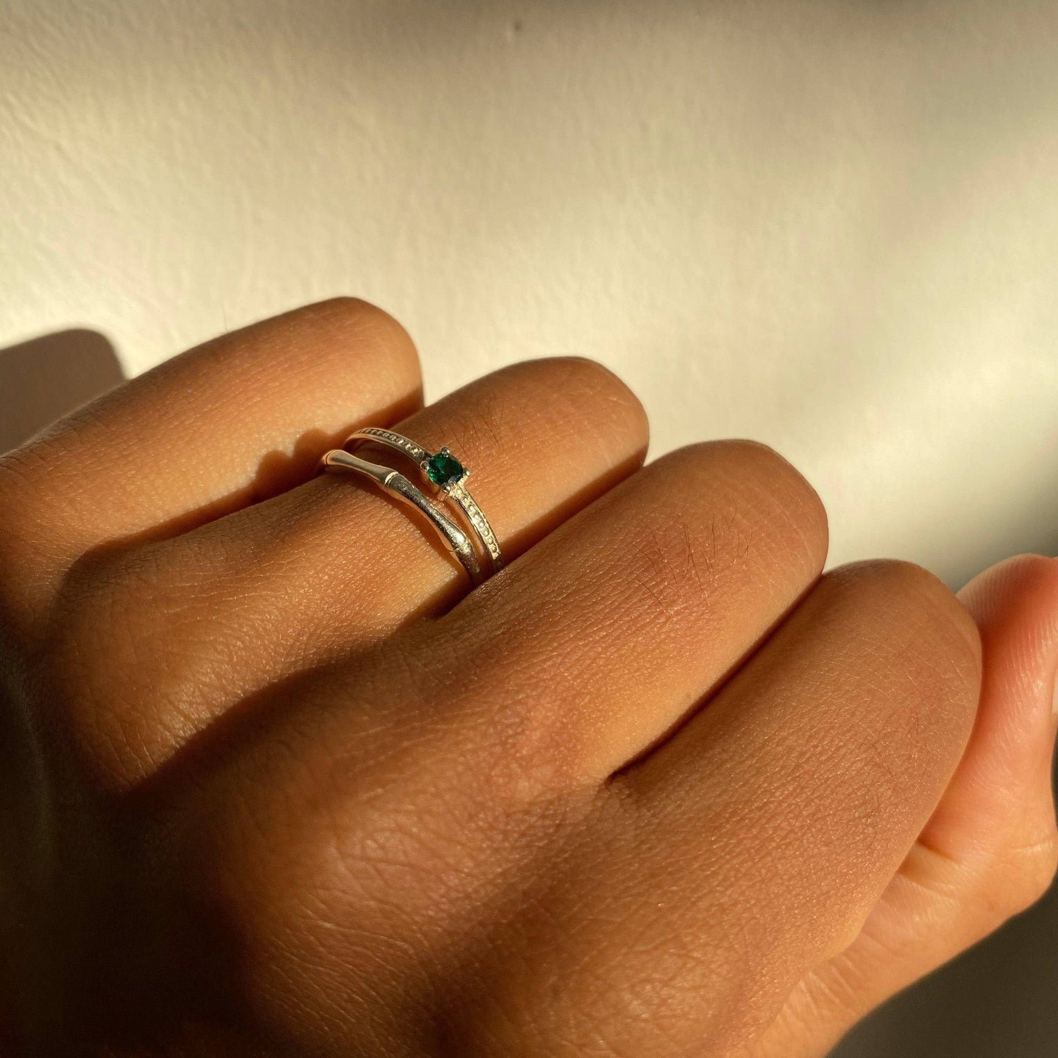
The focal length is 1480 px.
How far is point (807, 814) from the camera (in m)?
0.123
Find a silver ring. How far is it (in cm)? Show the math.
Position in the image: (415, 502)
Opposite edges: (333, 449), (482, 578)
Size in pixels = sqrt((482 - 333)^2 + (578 - 449)^2) = 197 px
Physical size: about 1.8 cm
Distance = focal length * physical size / size in pixels = 1480 * 1.8 / 197 = 13.5 cm
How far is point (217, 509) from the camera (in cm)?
14.3
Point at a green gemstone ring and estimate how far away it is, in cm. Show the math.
Position in the image: (443, 479)
Opposite edges: (368, 427), (502, 553)
Size in pixels = sqrt((502 - 368)^2 + (553 - 427)^2) = 184 px
Physical size: about 1.7 cm
Distance = focal length * physical size / size in pixels = 1480 * 1.7 / 184 = 13.7 cm
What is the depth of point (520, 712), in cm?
12.3
